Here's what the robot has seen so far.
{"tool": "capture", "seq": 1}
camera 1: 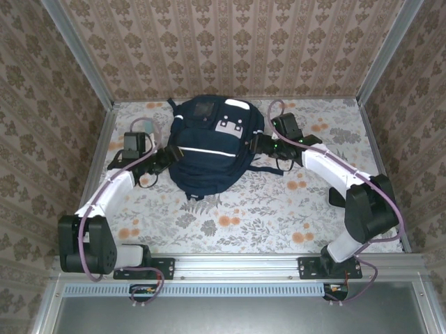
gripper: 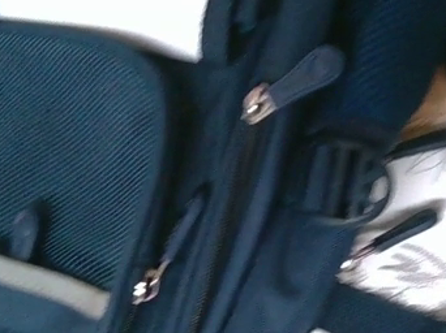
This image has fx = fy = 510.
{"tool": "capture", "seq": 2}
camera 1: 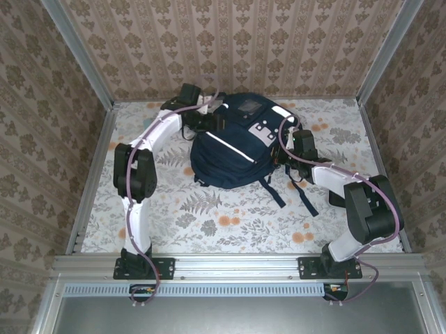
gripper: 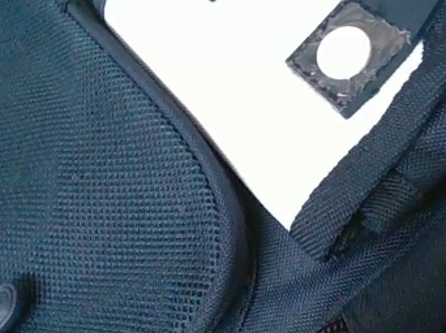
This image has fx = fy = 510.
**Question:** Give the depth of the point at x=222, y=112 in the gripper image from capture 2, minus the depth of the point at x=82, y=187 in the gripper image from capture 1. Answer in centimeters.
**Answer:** -6.5

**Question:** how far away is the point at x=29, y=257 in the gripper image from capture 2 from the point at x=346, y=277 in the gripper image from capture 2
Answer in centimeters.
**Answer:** 10.4

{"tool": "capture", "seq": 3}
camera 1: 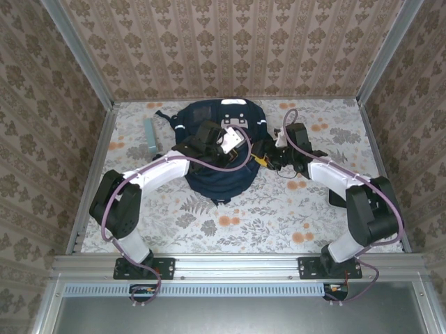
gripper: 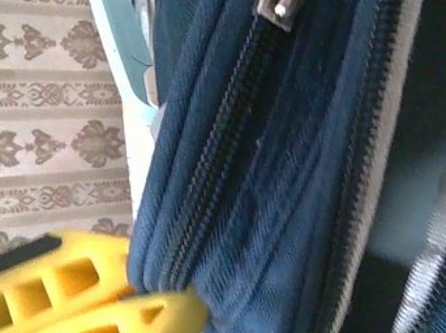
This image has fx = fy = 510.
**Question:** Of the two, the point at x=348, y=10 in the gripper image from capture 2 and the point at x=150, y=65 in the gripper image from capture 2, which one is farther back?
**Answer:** point at x=150, y=65 in the gripper image from capture 2

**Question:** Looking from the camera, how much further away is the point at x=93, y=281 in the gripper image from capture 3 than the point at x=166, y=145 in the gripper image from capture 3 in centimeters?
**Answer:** 3.8

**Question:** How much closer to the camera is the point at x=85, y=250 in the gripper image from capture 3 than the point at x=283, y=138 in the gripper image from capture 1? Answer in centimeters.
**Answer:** 3.7

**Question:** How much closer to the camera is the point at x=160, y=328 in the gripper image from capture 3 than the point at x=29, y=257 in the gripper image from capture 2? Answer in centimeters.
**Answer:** 3.3

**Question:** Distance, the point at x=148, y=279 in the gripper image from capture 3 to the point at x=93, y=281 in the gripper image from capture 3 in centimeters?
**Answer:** 3.9

